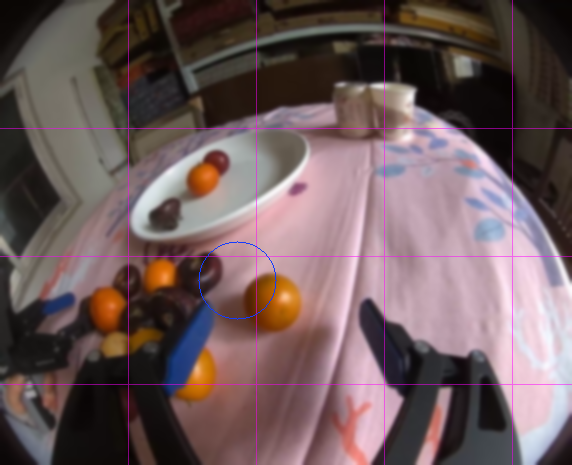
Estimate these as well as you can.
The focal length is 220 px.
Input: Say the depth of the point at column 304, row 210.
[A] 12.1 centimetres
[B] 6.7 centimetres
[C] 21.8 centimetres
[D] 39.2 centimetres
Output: C
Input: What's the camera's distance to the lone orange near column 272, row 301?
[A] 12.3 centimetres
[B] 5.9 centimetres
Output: A
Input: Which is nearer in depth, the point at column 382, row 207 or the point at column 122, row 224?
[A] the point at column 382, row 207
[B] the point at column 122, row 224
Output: A
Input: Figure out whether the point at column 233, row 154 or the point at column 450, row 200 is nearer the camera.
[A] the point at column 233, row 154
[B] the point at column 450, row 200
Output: B
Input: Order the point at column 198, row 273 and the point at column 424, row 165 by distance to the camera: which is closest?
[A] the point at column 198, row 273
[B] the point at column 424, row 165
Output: A
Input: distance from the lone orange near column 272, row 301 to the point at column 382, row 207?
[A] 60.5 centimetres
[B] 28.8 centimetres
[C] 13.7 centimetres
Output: C
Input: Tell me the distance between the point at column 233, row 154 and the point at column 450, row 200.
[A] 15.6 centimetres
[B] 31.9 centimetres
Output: B
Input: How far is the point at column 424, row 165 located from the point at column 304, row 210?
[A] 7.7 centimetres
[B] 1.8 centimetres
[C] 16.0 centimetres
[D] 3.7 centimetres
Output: C
